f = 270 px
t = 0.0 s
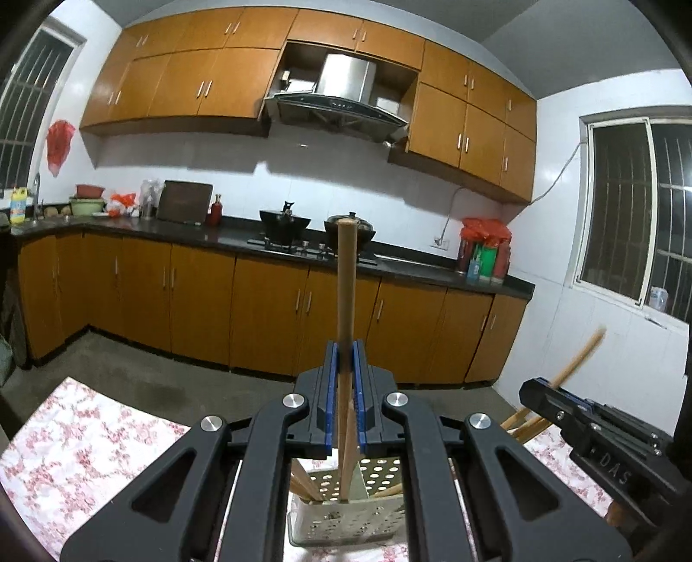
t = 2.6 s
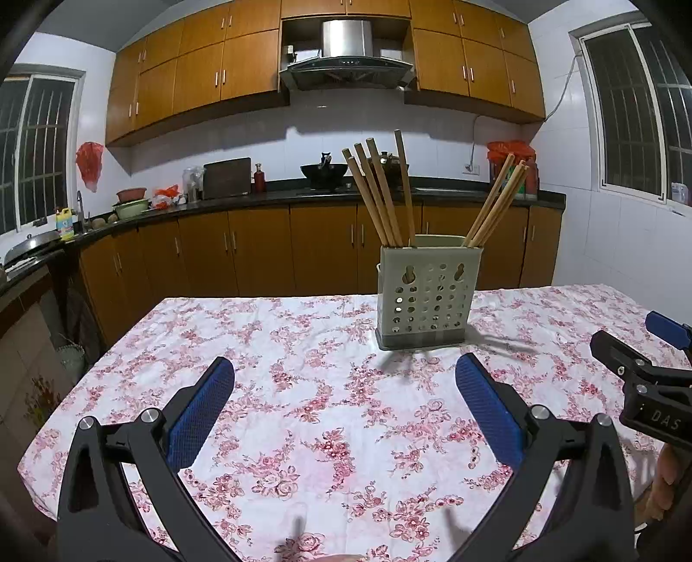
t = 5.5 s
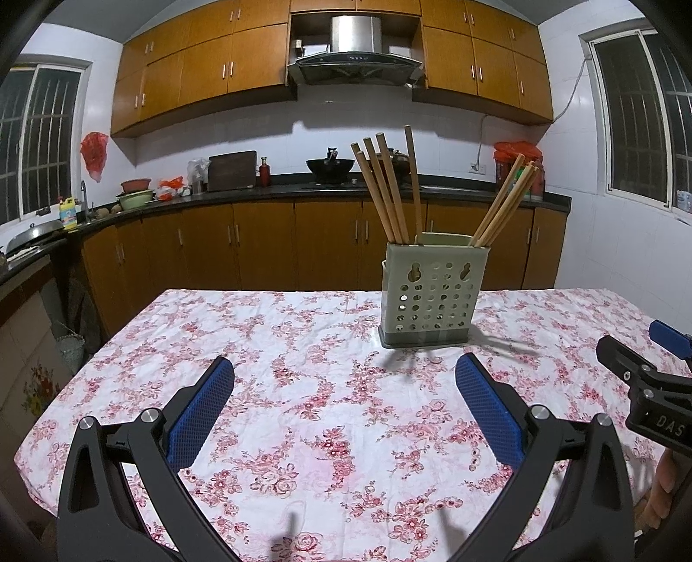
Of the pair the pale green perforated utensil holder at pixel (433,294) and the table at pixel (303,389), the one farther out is the pale green perforated utensil holder.
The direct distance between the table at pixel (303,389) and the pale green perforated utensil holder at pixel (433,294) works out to 0.20 metres.
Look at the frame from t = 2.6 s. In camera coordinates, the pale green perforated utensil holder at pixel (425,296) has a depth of 0.33 metres.
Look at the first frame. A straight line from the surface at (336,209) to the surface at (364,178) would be 0.31 metres long.
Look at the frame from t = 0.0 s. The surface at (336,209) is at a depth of 1.86 metres.
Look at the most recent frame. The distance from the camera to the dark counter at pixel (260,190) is 1.59 metres.
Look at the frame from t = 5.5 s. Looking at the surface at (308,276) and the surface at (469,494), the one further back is the surface at (308,276).
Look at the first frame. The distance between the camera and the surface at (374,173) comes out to 1.84 metres.
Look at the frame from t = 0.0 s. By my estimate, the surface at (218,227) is 1.67 metres from the camera.
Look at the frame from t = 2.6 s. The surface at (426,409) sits 0.25 metres from the camera.
